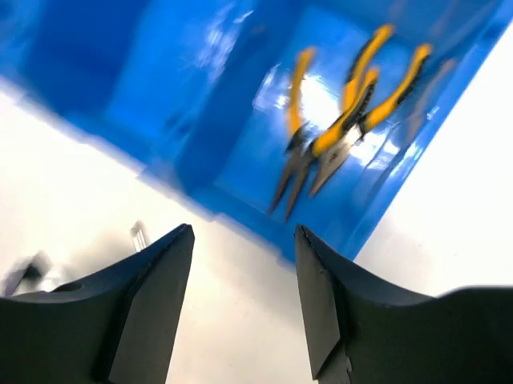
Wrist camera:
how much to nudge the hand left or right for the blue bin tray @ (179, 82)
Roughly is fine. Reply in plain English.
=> 8 cm left, roughly.
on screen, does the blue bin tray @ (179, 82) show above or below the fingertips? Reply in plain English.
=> The blue bin tray @ (179, 82) appears above the fingertips in the 2D image.
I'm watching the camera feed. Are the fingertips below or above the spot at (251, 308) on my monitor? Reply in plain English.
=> The fingertips appear above the spot at (251, 308) in the image.
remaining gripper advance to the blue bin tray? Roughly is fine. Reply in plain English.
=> 22 cm or so.
